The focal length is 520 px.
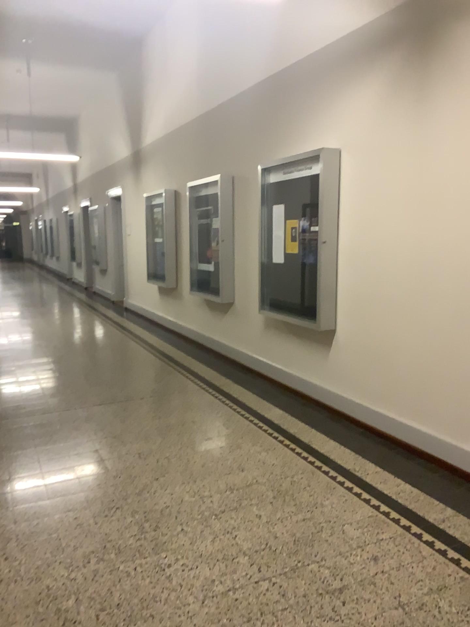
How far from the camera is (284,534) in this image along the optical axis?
266 cm

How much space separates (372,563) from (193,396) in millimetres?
2775

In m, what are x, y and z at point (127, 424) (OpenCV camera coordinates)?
(-0.86, 0.95, 4.23)

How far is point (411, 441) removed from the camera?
3670 millimetres

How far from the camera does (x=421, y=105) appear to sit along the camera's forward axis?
3404mm

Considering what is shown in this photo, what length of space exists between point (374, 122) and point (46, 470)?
10.9ft

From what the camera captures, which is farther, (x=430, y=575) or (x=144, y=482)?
(x=144, y=482)

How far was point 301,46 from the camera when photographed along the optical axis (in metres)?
4.51

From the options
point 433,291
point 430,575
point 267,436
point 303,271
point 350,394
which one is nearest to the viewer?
point 430,575

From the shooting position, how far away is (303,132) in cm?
461

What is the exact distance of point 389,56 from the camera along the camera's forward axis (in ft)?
12.0

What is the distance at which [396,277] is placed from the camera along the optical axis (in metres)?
3.74

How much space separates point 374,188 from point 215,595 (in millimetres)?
2902

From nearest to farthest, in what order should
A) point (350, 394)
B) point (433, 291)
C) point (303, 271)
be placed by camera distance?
1. point (433, 291)
2. point (350, 394)
3. point (303, 271)

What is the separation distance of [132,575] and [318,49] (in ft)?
13.5

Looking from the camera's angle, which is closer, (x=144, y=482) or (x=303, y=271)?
(x=144, y=482)

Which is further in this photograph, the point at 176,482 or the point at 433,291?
the point at 433,291

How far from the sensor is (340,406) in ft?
14.5

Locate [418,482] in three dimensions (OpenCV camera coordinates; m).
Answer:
(1.12, 1.06, 3.16)

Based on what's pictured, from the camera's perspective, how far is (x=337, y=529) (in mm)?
2697

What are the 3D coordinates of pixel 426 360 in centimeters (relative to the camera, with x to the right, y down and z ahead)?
(130, 36, 354)

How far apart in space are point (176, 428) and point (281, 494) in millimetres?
1308

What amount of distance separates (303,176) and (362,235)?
890mm
